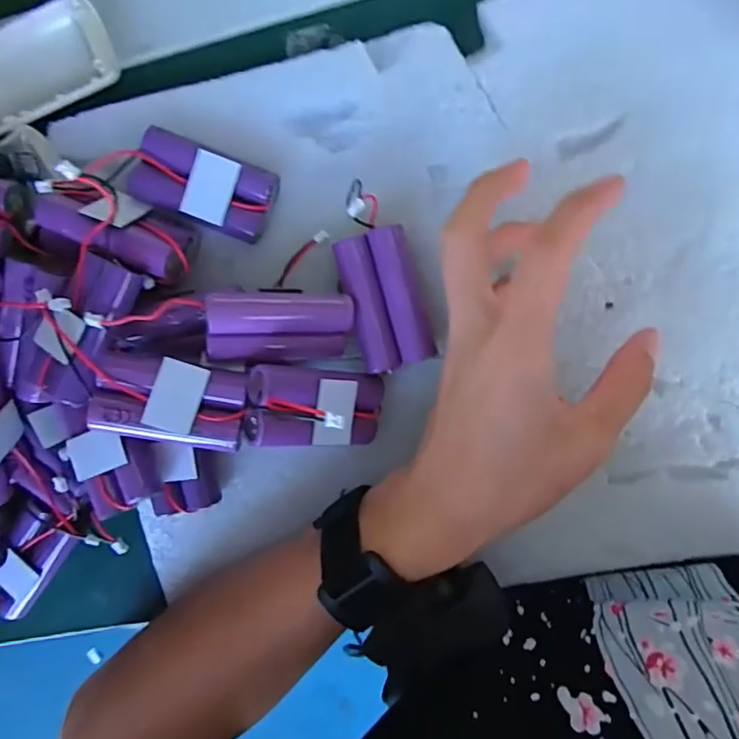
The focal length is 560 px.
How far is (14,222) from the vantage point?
27.5cm

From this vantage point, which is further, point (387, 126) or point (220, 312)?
point (387, 126)

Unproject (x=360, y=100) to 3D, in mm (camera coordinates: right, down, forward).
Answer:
(-4, -132, 276)

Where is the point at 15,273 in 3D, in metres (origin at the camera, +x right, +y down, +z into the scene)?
(-0.167, -0.045, 0.266)

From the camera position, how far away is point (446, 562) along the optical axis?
0.23 m

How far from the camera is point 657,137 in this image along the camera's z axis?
0.855 feet

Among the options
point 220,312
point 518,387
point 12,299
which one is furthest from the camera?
point 12,299

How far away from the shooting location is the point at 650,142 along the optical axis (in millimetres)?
261

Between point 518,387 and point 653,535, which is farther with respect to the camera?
point 653,535

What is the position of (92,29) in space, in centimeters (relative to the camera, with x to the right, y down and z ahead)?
(-13.6, -16.7, 27.5)

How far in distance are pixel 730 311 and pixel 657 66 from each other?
11.7 cm

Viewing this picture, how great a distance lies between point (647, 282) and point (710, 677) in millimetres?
171

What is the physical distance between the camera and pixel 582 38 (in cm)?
25.9

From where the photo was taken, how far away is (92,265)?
0.833ft

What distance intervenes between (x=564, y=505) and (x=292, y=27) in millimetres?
278

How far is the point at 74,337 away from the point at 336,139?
154 millimetres

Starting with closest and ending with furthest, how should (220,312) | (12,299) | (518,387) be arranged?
(518,387) < (220,312) < (12,299)

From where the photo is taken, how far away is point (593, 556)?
0.28 metres

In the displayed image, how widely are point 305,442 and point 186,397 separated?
5.5 centimetres

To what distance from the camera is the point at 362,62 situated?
0.27 m

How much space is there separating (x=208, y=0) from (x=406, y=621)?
33.3 centimetres

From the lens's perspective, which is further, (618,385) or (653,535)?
(653,535)

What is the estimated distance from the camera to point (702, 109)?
256 mm
